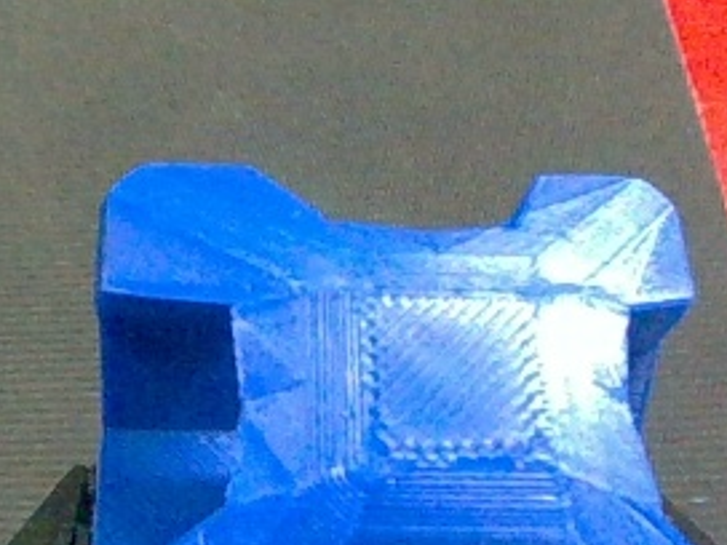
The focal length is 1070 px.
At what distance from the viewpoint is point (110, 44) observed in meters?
0.30

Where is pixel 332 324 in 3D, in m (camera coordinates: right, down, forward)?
(-0.002, 0.003, 0.071)

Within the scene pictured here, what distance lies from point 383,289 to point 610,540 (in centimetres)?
2.2

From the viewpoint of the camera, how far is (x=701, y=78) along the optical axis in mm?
309

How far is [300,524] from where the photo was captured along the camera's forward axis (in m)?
0.07

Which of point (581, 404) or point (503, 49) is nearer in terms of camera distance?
point (581, 404)

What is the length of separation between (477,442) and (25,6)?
280 millimetres

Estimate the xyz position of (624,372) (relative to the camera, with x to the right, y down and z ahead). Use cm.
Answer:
(1.8, 0.7, 7.6)

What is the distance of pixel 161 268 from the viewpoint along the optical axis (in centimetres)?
7.3

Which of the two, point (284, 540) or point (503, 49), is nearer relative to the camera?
point (284, 540)

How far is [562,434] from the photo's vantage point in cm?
7.3

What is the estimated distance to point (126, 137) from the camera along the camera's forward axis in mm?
287

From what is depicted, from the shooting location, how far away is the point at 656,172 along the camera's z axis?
0.954 feet

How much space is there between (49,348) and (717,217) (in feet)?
0.56

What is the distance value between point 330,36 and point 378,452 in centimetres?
25.5

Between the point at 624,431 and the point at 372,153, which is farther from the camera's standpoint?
the point at 372,153

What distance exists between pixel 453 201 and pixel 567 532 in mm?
213

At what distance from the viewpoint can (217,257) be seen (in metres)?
0.07

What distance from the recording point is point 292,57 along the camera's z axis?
0.999 feet

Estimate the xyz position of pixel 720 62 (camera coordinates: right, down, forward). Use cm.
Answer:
(10.0, -6.0, 31.2)
